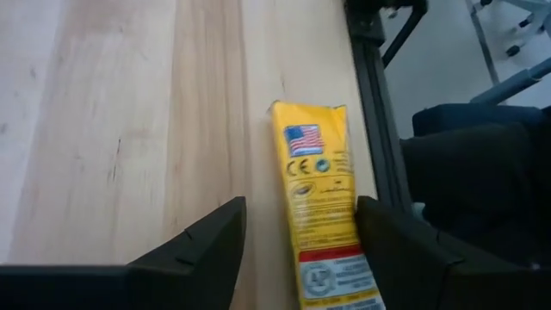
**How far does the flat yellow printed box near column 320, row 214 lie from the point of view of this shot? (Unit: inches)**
About 3.9 in from the camera.

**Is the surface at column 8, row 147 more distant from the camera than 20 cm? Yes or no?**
No.

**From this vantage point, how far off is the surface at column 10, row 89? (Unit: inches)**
The surface at column 10, row 89 sits about 3.8 in away.

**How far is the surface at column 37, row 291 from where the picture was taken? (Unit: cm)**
3.5 cm.

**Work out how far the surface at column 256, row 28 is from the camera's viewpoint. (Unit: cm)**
Close to 13.9 cm.

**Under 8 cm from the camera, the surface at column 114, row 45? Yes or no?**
No.

